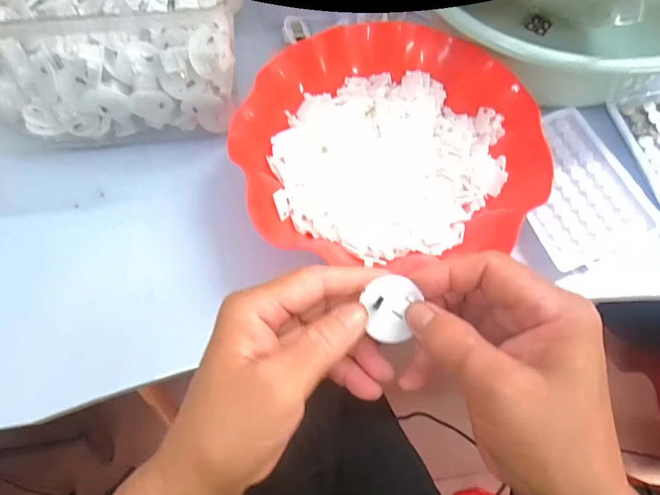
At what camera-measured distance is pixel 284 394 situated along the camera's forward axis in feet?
0.566

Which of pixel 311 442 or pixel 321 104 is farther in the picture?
pixel 311 442

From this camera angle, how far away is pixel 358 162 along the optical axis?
346mm

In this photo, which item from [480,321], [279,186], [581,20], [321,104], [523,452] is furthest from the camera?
[581,20]

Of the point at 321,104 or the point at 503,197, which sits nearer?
the point at 503,197

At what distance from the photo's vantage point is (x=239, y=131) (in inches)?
12.33

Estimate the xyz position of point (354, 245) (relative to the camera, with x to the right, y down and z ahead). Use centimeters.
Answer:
(1.9, -0.2, 31.3)

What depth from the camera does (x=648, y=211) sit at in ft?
1.093

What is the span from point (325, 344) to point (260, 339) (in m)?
0.030

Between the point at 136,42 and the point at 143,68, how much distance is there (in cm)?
2.0

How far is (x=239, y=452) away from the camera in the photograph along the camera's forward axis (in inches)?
6.63

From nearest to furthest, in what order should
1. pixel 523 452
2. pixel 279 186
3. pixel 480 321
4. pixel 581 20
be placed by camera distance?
1. pixel 523 452
2. pixel 480 321
3. pixel 279 186
4. pixel 581 20

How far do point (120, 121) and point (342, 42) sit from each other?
0.643 ft

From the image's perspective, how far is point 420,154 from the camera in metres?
0.350

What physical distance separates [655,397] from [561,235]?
2.519ft

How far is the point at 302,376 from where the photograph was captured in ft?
0.576

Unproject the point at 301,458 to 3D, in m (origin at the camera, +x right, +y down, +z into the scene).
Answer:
(-0.029, 0.213, 0.422)

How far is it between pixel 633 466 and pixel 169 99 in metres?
1.107

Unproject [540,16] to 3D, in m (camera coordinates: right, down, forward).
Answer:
(0.214, -0.235, 0.425)

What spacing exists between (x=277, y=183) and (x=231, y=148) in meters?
0.042

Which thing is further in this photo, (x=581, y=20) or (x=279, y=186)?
(x=581, y=20)

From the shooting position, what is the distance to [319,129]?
34.6 centimetres

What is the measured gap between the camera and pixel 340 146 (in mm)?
347
